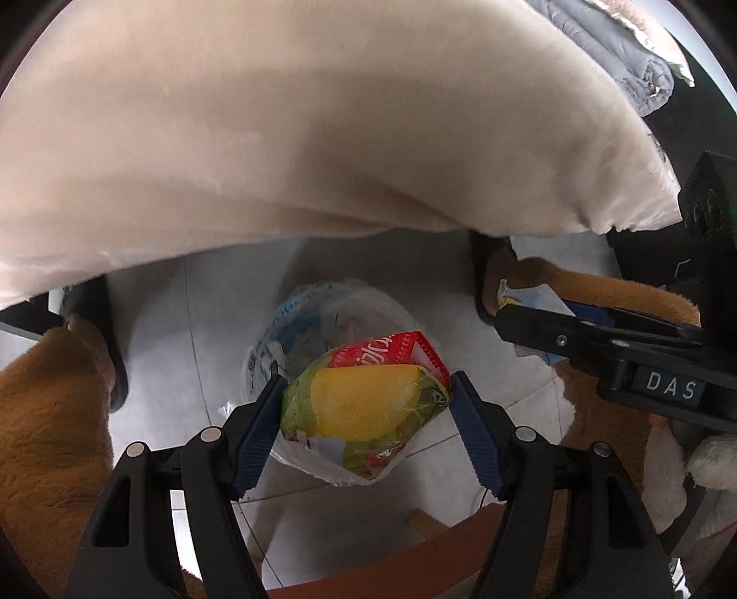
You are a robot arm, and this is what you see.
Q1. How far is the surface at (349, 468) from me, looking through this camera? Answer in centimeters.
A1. Around 10cm.

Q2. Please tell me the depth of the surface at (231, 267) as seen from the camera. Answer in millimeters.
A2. About 464mm.

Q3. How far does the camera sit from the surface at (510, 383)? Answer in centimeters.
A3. Depth: 60cm.

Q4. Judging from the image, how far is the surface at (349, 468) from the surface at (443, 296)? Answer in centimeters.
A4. Around 52cm, point to point.

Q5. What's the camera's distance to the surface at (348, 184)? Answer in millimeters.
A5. Somewhere near 142mm.

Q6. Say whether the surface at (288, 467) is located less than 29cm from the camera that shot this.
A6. No

